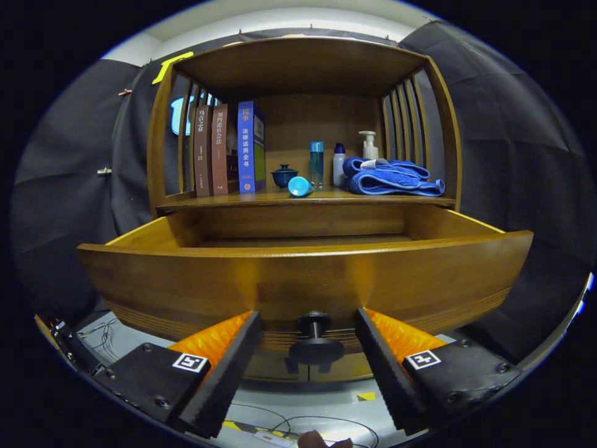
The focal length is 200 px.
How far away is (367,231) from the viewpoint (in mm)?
403

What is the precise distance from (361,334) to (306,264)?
7.4cm

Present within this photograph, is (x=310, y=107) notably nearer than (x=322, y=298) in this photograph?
No

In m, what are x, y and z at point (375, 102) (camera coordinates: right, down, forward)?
(0.252, -0.477, 0.536)

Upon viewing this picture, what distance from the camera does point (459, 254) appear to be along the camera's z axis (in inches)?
5.12

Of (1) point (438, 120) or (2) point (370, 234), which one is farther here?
(1) point (438, 120)

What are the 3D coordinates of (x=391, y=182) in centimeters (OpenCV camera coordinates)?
(15.8, -8.4, 31.7)

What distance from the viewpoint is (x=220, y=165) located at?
44.0 centimetres

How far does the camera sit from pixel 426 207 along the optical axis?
1.047 ft

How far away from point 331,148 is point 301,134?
10.7 centimetres

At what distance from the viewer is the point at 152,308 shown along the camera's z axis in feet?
0.493

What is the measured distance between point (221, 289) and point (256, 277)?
0.105ft

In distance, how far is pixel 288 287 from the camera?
13.7 centimetres

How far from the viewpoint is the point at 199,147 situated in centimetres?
40.4

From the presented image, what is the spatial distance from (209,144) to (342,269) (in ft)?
1.476

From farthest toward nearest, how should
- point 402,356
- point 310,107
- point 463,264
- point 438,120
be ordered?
point 438,120 → point 310,107 → point 463,264 → point 402,356

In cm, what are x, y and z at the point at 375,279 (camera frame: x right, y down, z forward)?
(5.5, 4.6, 13.5)

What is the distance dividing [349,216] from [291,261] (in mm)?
287

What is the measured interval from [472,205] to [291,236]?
78.7cm

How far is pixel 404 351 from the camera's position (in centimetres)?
7.4

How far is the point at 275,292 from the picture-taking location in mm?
139

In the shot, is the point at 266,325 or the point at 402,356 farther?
the point at 266,325

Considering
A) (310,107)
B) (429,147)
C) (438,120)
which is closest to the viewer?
(429,147)
